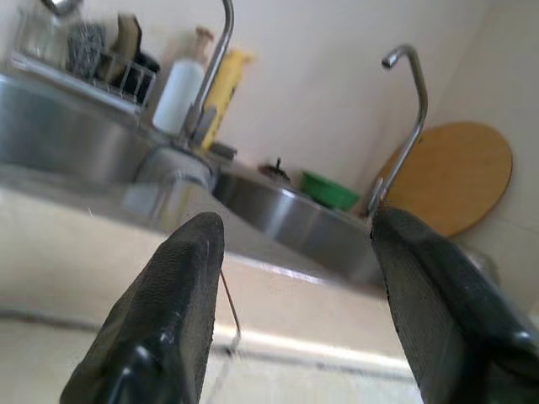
- How wide is the green bowl where the fingers would close on it?
- 5 cm
- Camera distance of the green bowl?
- 69 cm
- How big is the green bowl along its longest side?
- 12 cm
